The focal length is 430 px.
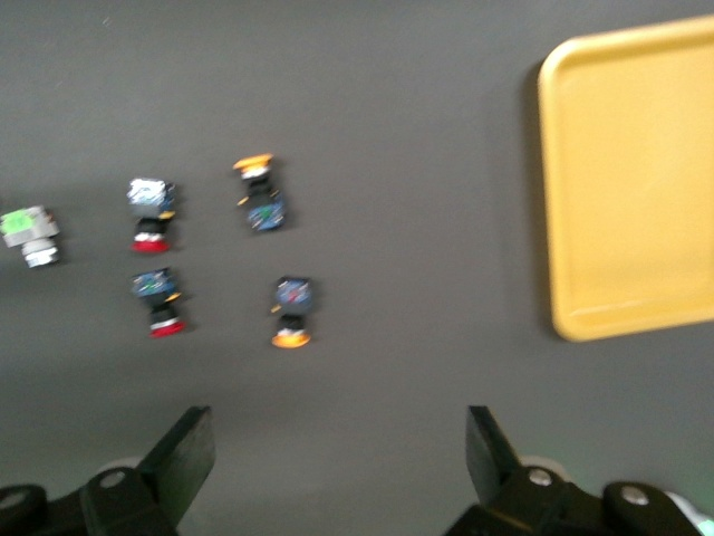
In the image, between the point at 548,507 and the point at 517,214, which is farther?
the point at 517,214

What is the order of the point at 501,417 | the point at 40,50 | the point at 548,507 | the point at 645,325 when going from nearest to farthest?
the point at 548,507 < the point at 40,50 < the point at 645,325 < the point at 501,417

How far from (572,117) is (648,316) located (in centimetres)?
25.2

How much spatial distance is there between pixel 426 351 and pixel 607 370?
0.24m

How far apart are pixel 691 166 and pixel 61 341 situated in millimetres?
779

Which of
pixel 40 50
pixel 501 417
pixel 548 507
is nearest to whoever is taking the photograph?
pixel 548 507

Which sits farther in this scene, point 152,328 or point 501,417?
point 501,417

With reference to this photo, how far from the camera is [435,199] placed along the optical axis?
1.642 ft

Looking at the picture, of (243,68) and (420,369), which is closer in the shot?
(243,68)

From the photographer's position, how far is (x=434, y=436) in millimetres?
566

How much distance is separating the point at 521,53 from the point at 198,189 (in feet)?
1.28

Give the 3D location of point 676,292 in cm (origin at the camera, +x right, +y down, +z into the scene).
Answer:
(39.2, 2.8, 52.9)

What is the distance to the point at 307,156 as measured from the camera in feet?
1.60

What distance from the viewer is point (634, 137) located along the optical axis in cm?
48.6

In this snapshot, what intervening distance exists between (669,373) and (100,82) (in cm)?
76.9

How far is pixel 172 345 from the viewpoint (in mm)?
532

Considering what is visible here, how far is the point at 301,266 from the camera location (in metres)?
0.52

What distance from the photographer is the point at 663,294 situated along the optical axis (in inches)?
20.83

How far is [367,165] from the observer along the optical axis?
0.49 metres

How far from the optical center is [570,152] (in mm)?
487

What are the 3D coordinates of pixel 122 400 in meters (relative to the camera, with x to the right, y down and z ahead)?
(-0.303, 0.166, 0.545)

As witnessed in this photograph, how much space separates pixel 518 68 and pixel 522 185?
0.13 m

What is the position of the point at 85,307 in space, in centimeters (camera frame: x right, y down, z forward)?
(-33.3, 4.6, 51.9)
